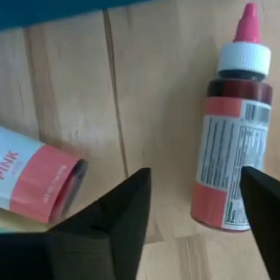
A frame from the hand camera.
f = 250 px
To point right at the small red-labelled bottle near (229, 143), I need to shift 1.4 centimetres right and 1.1 centimetres up.
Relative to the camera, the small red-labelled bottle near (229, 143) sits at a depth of 12.2 centimetres.
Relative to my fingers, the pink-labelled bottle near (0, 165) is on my left.
